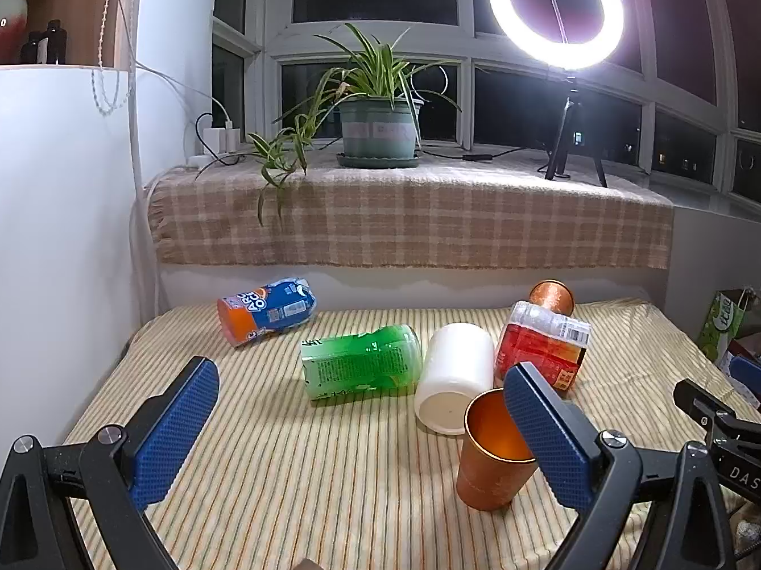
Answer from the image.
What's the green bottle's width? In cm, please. My estimate is 5.8 cm.
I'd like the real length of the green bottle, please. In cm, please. I make the green bottle about 11.6 cm.
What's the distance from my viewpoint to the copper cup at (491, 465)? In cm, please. Maybe 18.3 cm.
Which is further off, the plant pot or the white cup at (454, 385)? Probably the plant pot.
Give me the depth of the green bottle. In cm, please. It's 32.6 cm away.
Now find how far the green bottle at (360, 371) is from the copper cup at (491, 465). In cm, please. My estimate is 16.7 cm.
